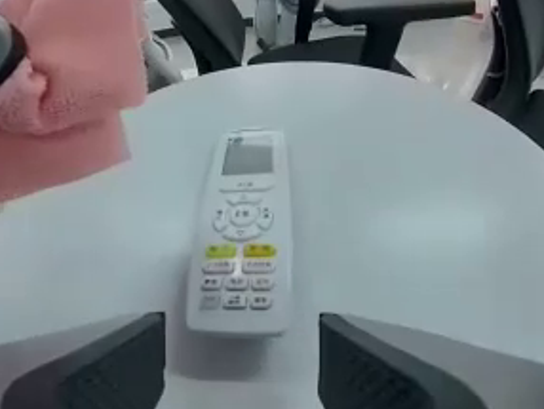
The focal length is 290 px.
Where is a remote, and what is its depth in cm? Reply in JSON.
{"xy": [242, 234], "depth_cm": 15.4}
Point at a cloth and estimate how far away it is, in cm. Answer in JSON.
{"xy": [42, 86], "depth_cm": 9.1}
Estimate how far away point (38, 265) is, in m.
0.179
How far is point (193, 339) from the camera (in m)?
0.138
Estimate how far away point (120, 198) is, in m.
0.214
